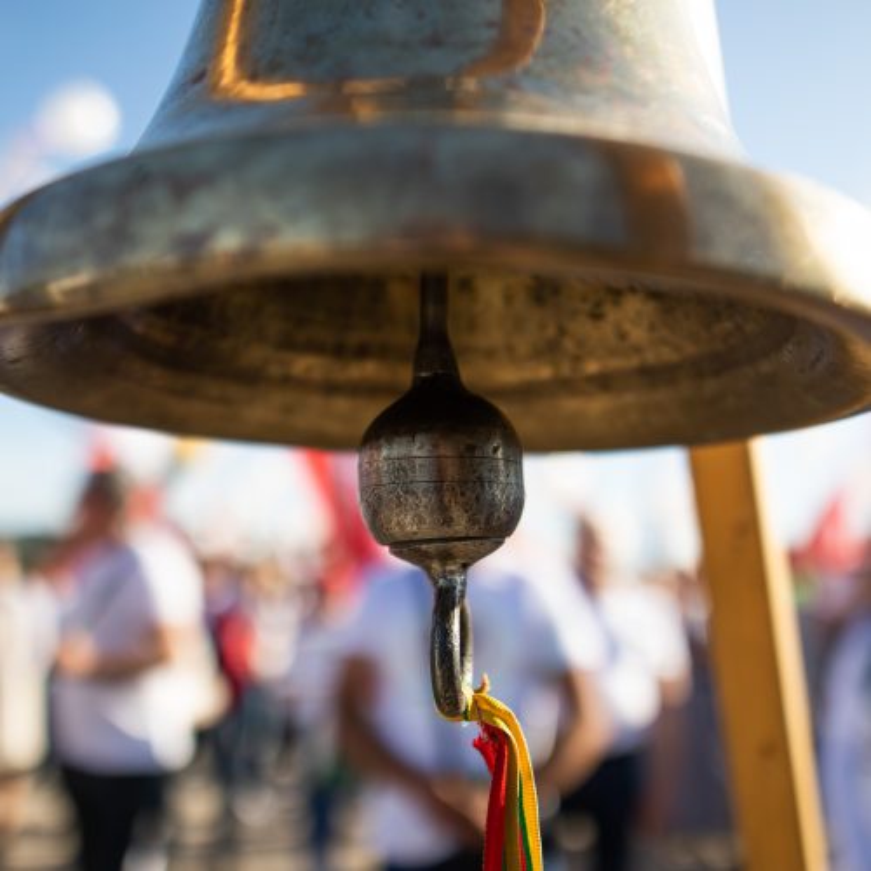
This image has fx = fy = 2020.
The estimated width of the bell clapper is 6.7 centimeters.
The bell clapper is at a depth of 86.0 centimeters.
